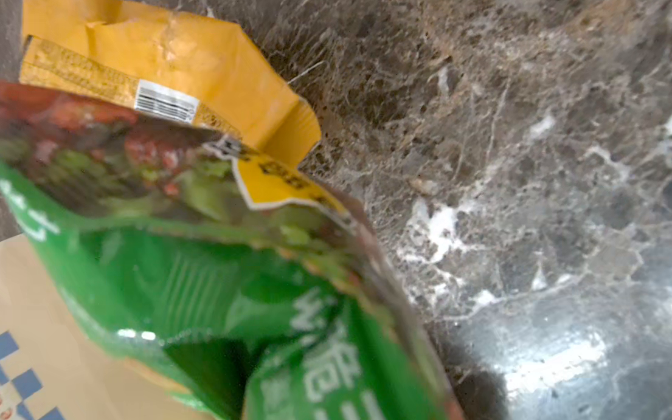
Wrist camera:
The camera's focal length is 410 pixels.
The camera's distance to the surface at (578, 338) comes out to 19cm.
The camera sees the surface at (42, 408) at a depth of 19cm.
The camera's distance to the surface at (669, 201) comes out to 17cm.
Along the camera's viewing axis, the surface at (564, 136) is 17cm out.
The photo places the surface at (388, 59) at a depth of 19cm.
